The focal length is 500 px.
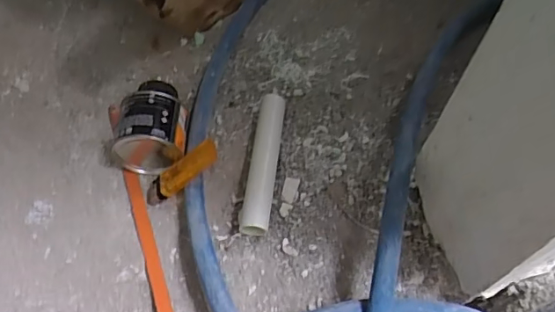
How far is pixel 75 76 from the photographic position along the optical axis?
551 millimetres

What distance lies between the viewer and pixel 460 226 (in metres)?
0.41

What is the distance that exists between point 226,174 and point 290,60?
0.16 meters

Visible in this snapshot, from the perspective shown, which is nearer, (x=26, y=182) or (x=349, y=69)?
(x=26, y=182)

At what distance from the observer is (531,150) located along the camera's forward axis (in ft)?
1.05

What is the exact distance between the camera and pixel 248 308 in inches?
17.09

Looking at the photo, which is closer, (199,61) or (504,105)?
(504,105)

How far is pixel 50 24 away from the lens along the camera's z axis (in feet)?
1.93

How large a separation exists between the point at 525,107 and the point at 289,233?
23.3cm

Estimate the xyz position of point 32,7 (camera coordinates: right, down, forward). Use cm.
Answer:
(-29.8, -18.0, 60.4)

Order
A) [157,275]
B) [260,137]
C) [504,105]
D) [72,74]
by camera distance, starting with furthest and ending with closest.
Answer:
[72,74] → [260,137] → [157,275] → [504,105]

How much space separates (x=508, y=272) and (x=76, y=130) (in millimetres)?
418

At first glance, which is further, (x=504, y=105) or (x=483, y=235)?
(x=483, y=235)

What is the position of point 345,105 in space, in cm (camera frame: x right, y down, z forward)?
(7.3, -5.5, 54.8)

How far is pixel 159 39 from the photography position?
23.16 inches

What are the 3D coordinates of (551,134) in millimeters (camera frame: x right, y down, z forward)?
(162, -12, 303)

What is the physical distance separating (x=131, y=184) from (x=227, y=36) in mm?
205

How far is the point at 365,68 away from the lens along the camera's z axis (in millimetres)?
578

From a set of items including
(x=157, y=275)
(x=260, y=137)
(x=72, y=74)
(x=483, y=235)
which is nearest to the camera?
(x=483, y=235)

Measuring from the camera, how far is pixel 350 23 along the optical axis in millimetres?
615

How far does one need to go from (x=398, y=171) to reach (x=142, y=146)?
0.25 metres

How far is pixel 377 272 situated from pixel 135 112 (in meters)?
0.25

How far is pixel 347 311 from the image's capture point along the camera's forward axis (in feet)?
1.30
